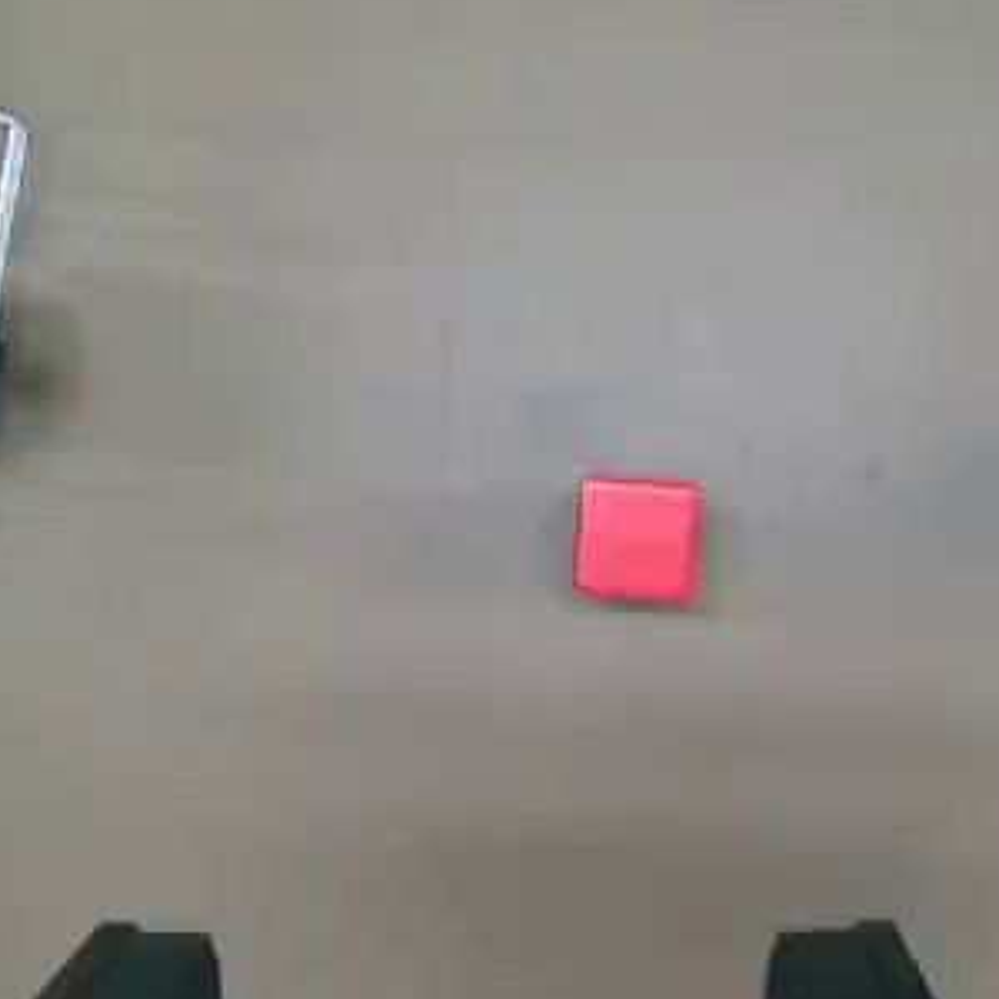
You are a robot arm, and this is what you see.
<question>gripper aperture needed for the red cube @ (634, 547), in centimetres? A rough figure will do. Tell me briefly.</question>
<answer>The width across the red cube @ (634, 547) works out to 5 cm.</answer>
